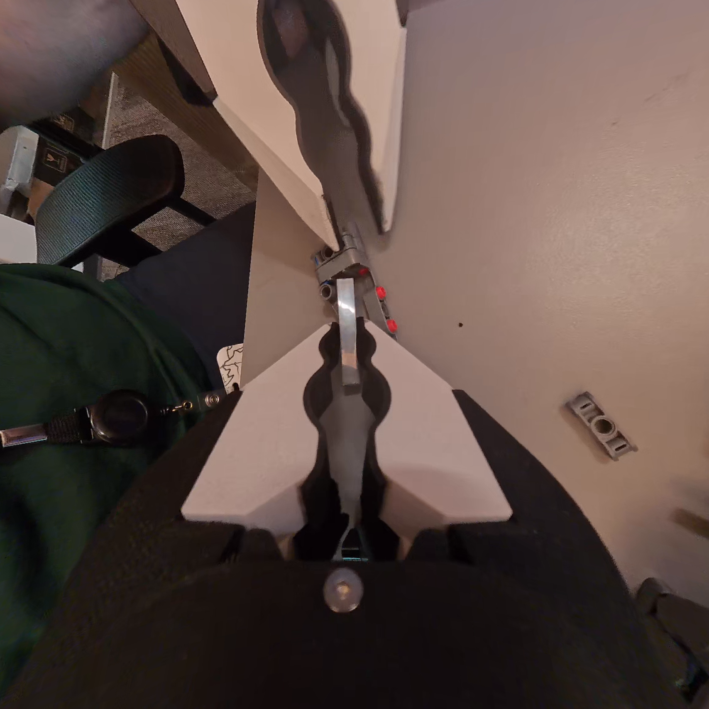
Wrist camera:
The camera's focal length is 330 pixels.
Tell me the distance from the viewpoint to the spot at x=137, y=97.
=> The spot at x=137, y=97 has a depth from the camera of 144.1cm.
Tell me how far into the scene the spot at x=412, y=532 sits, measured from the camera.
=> The depth of the spot at x=412, y=532 is 7.1cm.
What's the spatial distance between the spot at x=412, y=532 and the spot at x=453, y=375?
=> The 3D distance between the spot at x=412, y=532 and the spot at x=453, y=375 comes to 8.0cm.
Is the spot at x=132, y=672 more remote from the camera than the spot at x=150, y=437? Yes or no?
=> no
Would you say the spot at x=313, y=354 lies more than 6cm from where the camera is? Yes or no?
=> yes
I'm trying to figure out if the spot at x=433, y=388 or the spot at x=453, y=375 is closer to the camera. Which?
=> Comparing the spot at x=433, y=388 with the spot at x=453, y=375, the nearer to the camera is the spot at x=433, y=388.
